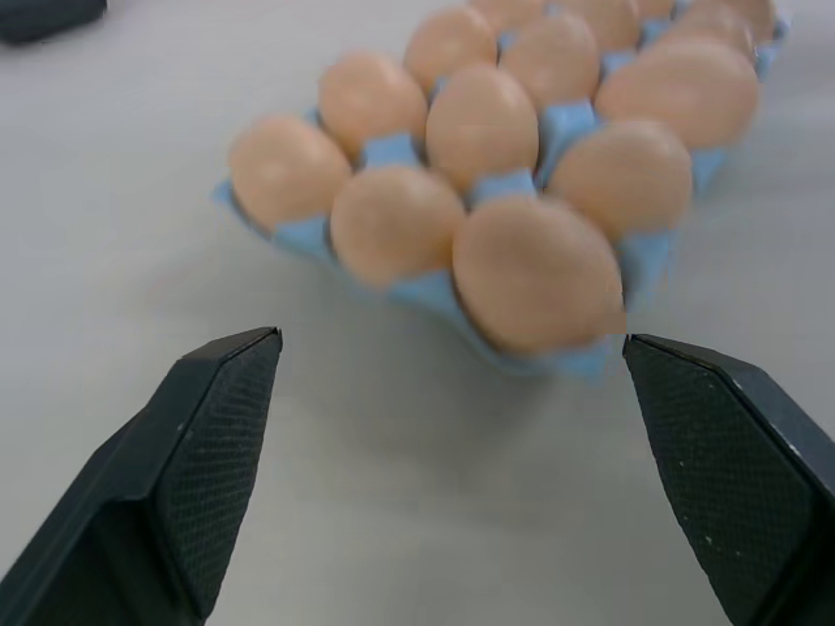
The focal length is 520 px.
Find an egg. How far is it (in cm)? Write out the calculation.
Location: (288, 168)
Edges: (232, 187), (340, 151)
Apparent span = sqrt((340 - 232)^2 + (187 - 151)^2) = 114 px
Actual span: about 3.7 cm
Distance from the camera = focal length * actual span / apparent span = 520 * 3.7 / 114 = 16.9 cm
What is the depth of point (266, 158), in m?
0.16
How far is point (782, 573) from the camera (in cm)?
6.0
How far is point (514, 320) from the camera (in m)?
0.13
